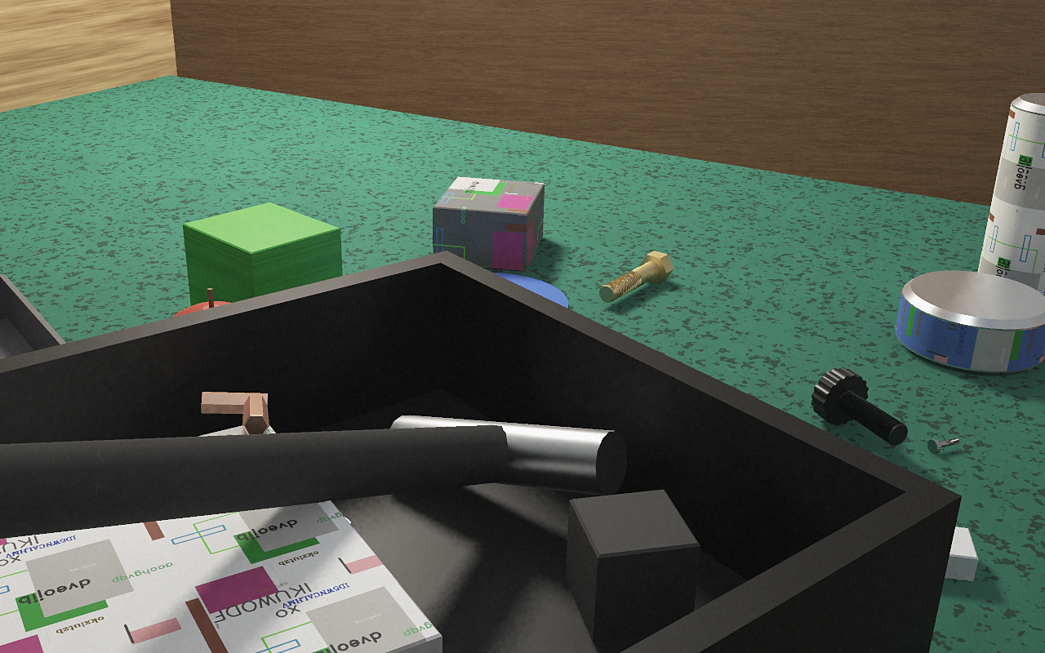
Input: depth of the box at 258,253
A: 18 inches B: 25 inches
Output: B: 25 inches
Input: Which one's further back, the can at 972,322 or the hammer at 289,470?
A: the hammer B: the can
Output: B: the can
Input: What's the depth to the point at 976,92?
A: 54 inches B: 115 inches C: 243 inches
Output: B: 115 inches
Input: If I'm looking through this camera, how far away is the bolt at 851,404?
A: 14 inches B: 22 inches
Output: B: 22 inches
Input: Compare the depth of the point at 467,544 and the point at 446,356; which is closer to the camera?
A: the point at 467,544 B: the point at 446,356
Output: A: the point at 467,544
